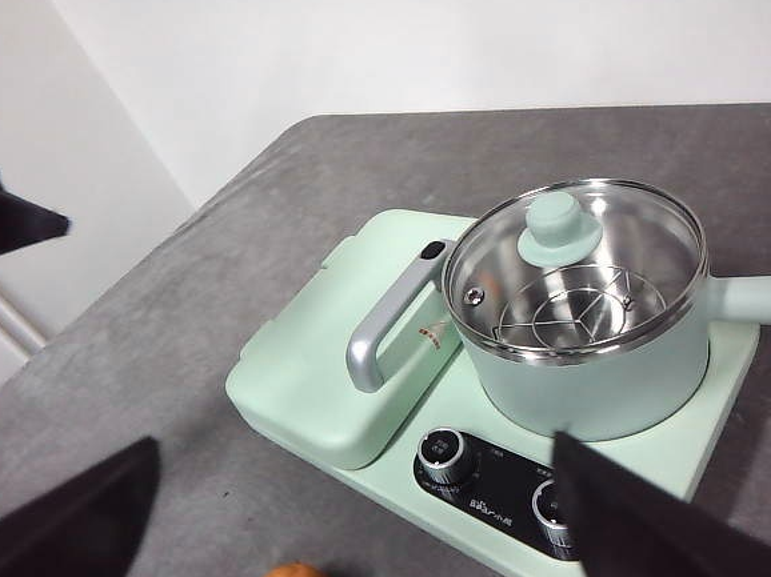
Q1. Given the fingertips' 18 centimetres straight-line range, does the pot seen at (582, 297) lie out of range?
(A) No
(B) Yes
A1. B

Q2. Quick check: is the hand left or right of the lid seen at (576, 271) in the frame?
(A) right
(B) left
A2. B

